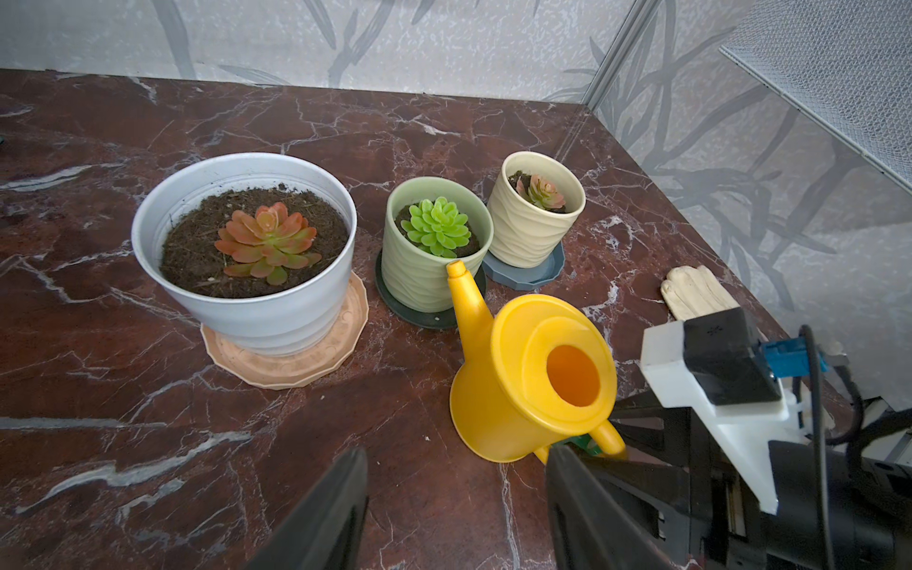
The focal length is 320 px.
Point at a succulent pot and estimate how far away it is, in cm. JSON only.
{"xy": [530, 230], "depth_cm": 35.3}
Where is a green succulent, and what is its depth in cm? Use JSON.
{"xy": [438, 230], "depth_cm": 29.5}
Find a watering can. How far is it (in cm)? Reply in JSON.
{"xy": [533, 393], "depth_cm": 19.3}
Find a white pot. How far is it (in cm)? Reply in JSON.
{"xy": [277, 323], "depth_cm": 21.2}
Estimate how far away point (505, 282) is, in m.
0.391
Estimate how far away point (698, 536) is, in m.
0.172
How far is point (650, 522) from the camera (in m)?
0.203
